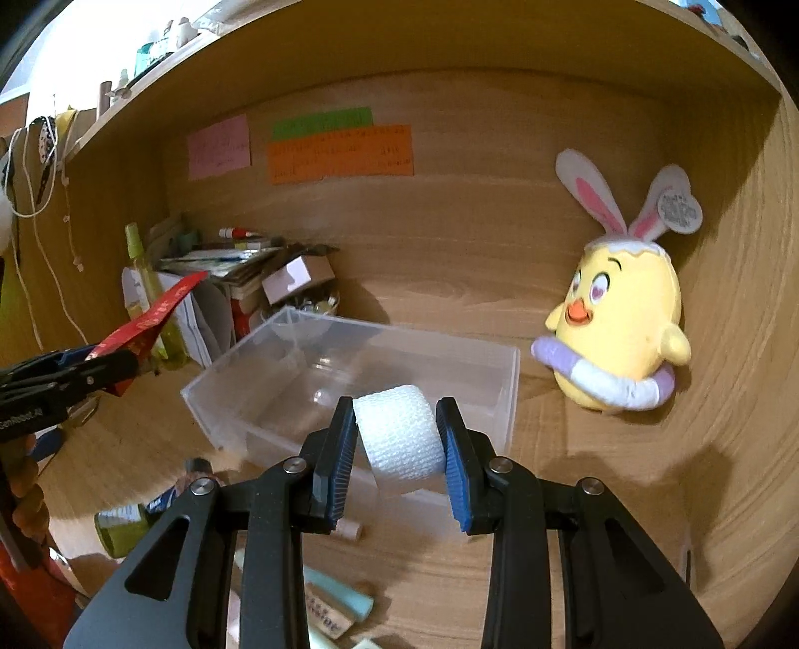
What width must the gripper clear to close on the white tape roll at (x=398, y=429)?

That'd be about 2.4cm.

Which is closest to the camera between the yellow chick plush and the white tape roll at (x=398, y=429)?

The white tape roll, I think.

